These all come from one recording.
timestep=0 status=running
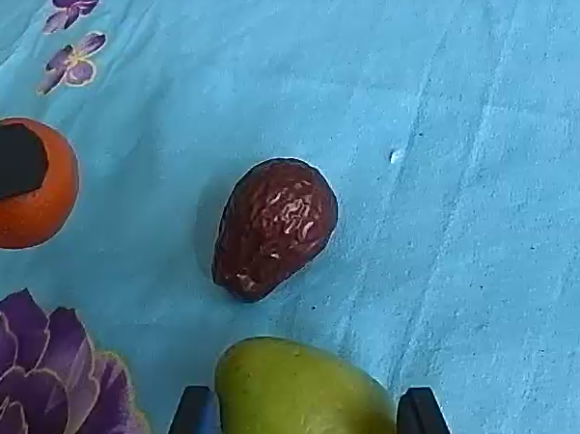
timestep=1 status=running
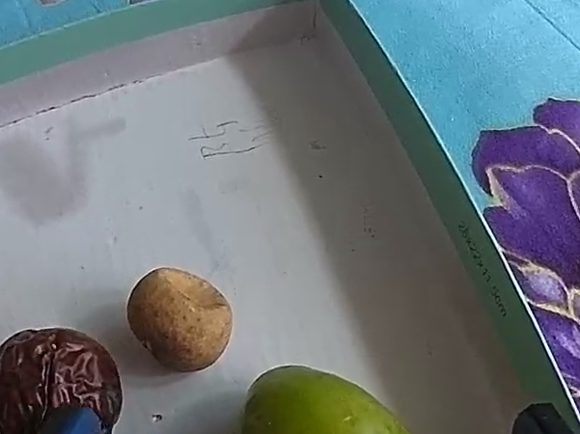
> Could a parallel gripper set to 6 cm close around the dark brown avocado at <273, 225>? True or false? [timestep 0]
true
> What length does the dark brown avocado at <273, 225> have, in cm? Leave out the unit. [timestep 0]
4.6
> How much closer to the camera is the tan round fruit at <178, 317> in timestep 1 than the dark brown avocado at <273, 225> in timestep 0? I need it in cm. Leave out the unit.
3.3
